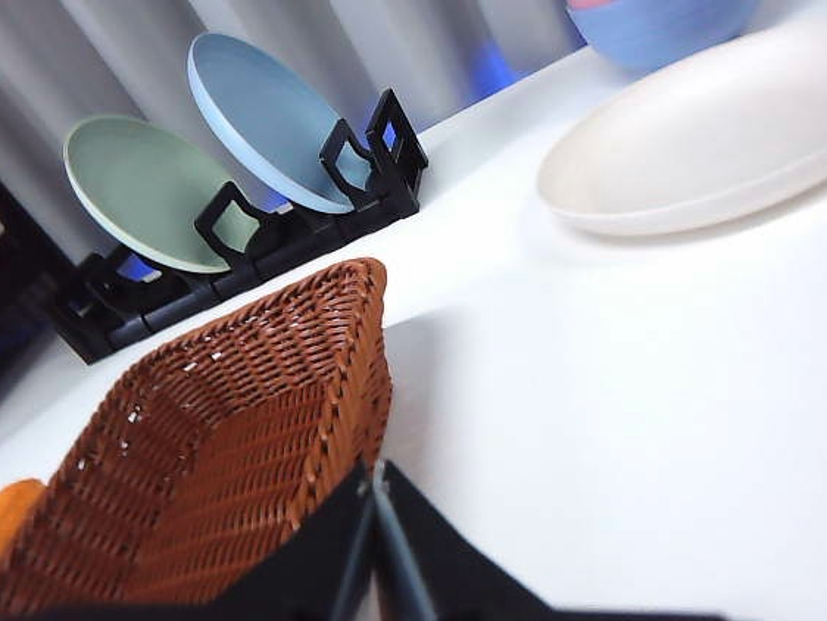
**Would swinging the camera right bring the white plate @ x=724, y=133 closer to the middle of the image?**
Yes

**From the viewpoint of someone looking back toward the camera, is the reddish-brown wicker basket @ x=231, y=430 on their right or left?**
Right

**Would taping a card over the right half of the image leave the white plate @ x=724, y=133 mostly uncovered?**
No

